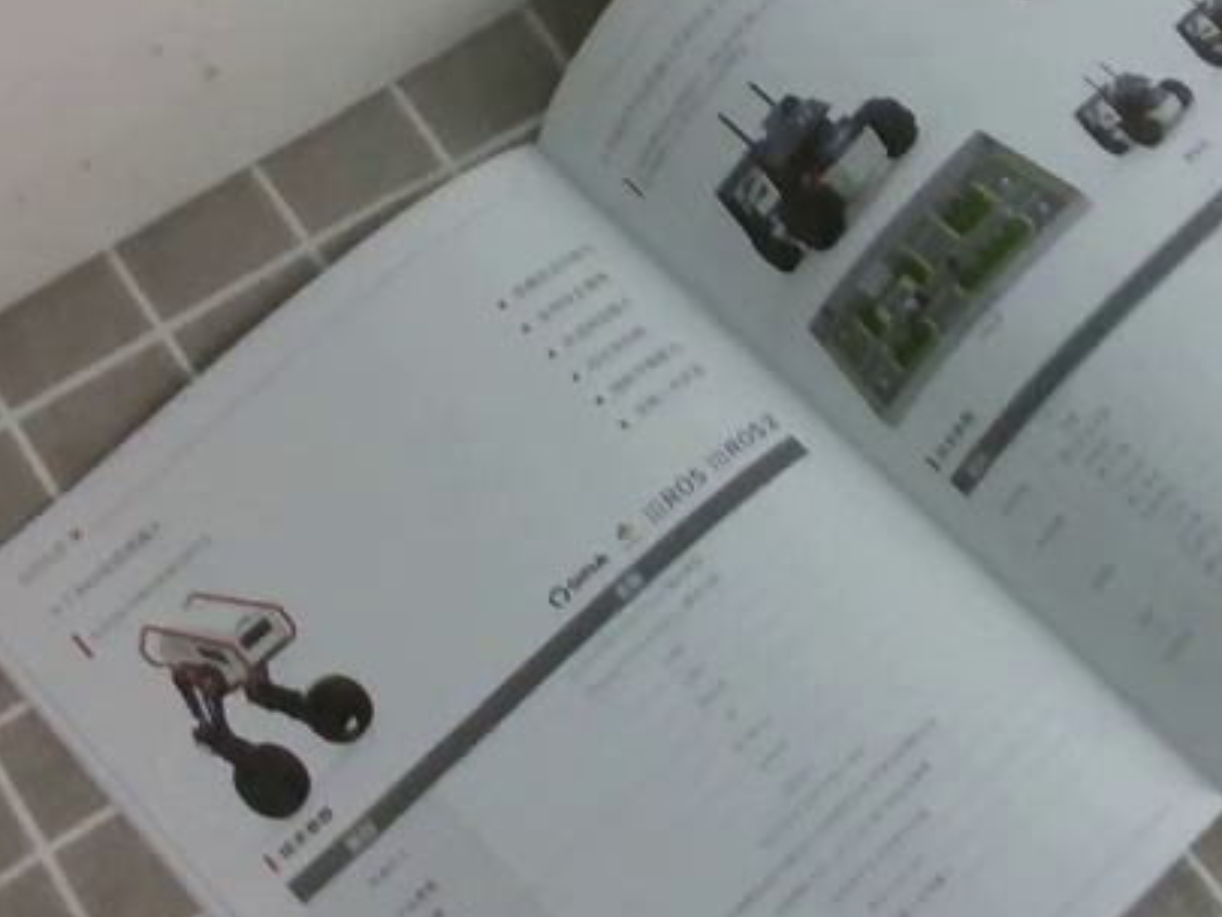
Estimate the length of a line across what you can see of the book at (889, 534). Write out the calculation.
Actual span ≈ 29.6 cm
Endpoints: (534, 148), (1182, 852)
Span in pixels = √((1182 − 534)² + (852 − 148)²) = 957 px
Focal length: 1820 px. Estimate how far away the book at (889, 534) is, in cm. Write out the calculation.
Distance from the camera = focal length × actual span ÷ span in pixels = 1820 × 29.6 ÷ 957 = 56.3 cm
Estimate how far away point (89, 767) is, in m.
0.512
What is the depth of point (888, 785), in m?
0.498
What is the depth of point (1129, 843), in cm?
49.2
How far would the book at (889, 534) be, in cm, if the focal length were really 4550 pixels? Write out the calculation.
Distance from the camera = focal length × actual span ÷ span in pixels = 4550 × 29.6 ÷ 957 = 140.7 cm
